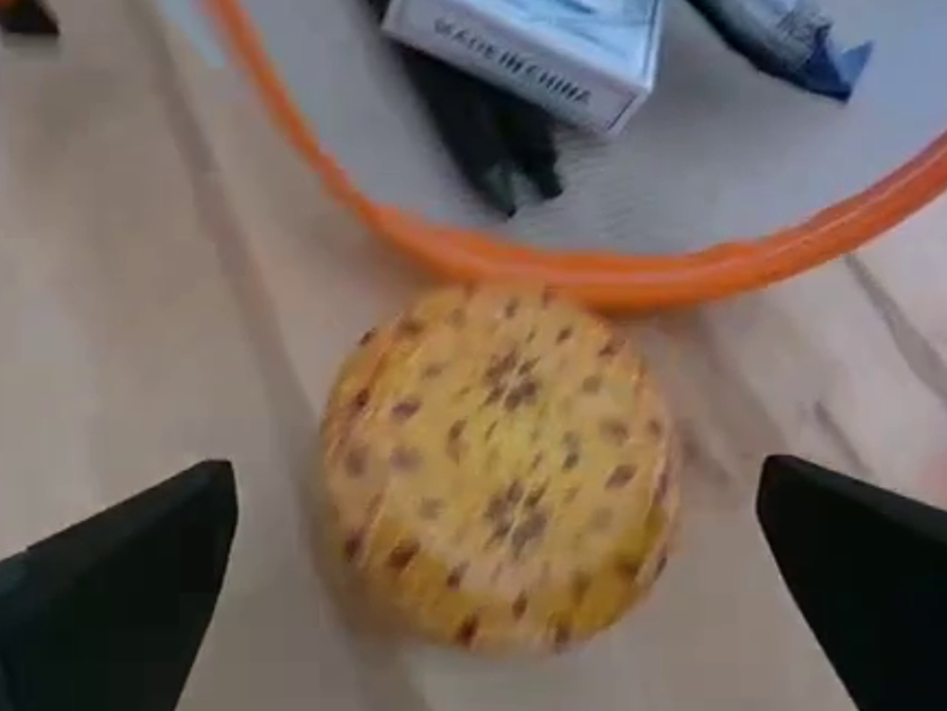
How far across, left or right, is the blue packet from the jaws, in centimetres? Format: JSON Positive means right.
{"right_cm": 9.2}

How far forward along the gripper's axis does the blue packet sit relative to the gripper's fingertips, in centimetres? Format: JSON
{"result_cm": 10.2}

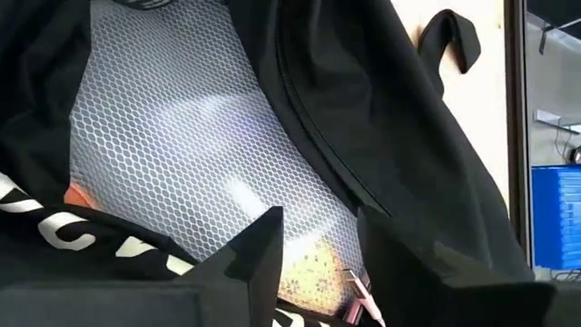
How far across, left or right, is the strap @ 450,28 from the jaws, in centimetres? Format: JSON Use signs: + is right.
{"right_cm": 18.7}

How far forward along the gripper's axis does the strap @ 450,28 sit relative to the gripper's fingertips, in centimetres? Format: JSON
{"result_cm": 30.4}

